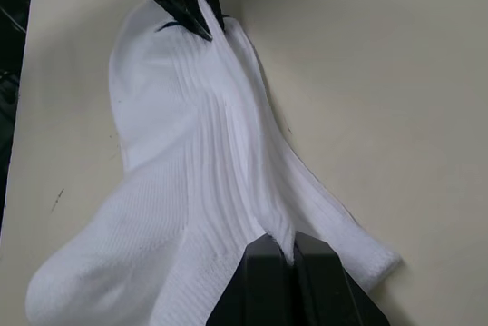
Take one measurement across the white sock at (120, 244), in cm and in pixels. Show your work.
Actual span ≈ 10.2 cm
Endpoints: (27, 313), (277, 130)
Span in the image = √((277 - 27)² + (313 - 130)²) = 310 px
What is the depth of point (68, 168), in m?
0.202
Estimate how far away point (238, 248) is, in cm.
10.8
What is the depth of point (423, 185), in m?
0.109
